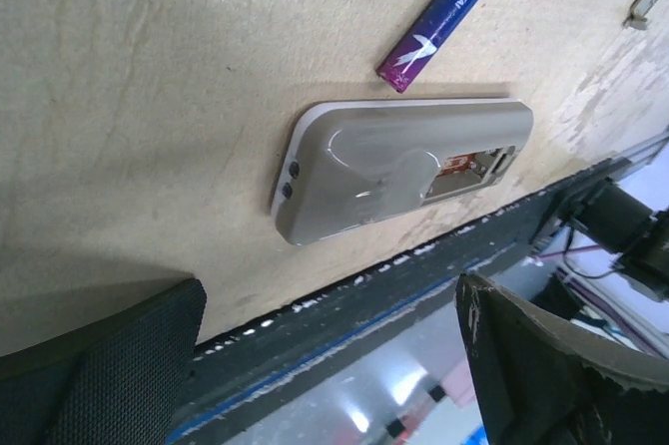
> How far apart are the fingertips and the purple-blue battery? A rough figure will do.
3 inches.
